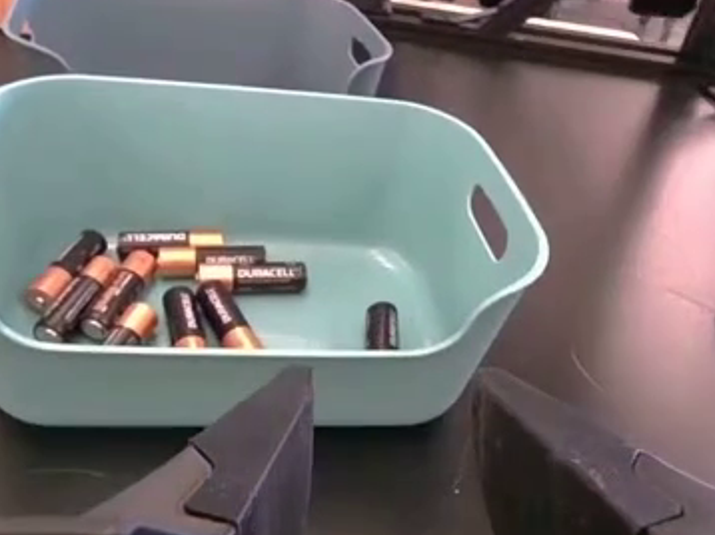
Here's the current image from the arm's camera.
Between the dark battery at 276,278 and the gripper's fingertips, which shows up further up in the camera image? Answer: In the camera image, the dark battery at 276,278 appears further up.
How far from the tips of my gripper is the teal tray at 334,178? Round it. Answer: The distance from the fingertips to the teal tray at 334,178 is 0.24 m.
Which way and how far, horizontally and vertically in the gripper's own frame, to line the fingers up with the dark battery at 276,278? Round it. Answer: To center the dark battery at 276,278 on the tool axis, the gripper moves 0.04 m left and 0.05 m down.
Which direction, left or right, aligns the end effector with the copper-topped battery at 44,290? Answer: The copper-topped battery at 44,290 lies to the gripper's left.
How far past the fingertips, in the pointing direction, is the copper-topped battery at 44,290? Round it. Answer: In the pointing direction, the distance still to close between the jaws and the copper-topped battery at 44,290 is 0.18 m.
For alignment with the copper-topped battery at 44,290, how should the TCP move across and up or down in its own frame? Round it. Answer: To center the copper-topped battery at 44,290 on the tool axis, the gripper moves 0.14 m left and 0.05 m down.
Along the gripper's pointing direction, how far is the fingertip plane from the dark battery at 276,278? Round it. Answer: Projected onto the approach axis, the distance from the fingertips to the dark battery at 276,278 comes to 0.21 m.
